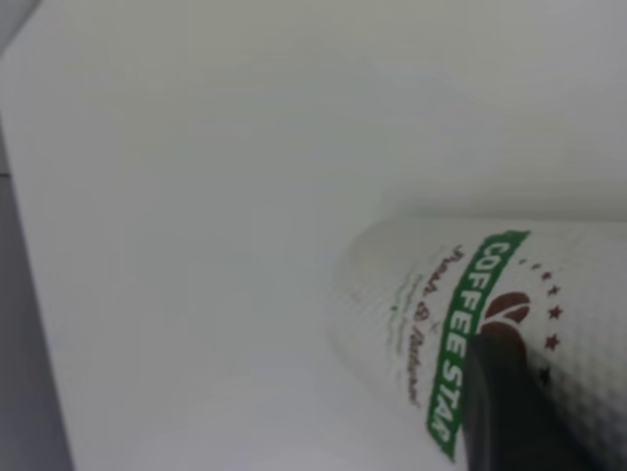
Query: Estimate the camera's range to the point at column 451, row 92.
A: 9.7 centimeters
B: 21.7 centimeters
C: 14.5 centimeters
D: 6.5 centimeters
Result: B
Query: Is the point at column 200, row 433 at a shallower depth than the point at column 282, row 78?
A: No
B: Yes
Result: A
Query: Estimate depth: the point at column 592, row 37.
A: 27.1 centimeters
B: 18.6 centimeters
Result: B
Query: What depth would a depth sensor at the camera report for the point at column 387, row 118?
A: 49.3 centimeters
B: 23.5 centimeters
C: 217.7 centimeters
D: 103.6 centimeters
Result: B
Query: Which object lies further away from the lens, the point at column 495, row 146 or the point at column 113, row 345?
A: the point at column 495, row 146
B: the point at column 113, row 345
Result: B
Query: What distance separates the point at column 495, row 146 from the point at column 282, row 78?
A: 7.3 centimeters
B: 10.5 centimeters
C: 3.5 centimeters
D: 5.1 centimeters
Result: B
Query: Judging from the image, how far is the point at column 592, row 37 from the point at column 387, row 118?
A: 38.8 centimeters
B: 13.1 centimeters
C: 7.6 centimeters
D: 22.6 centimeters
Result: C
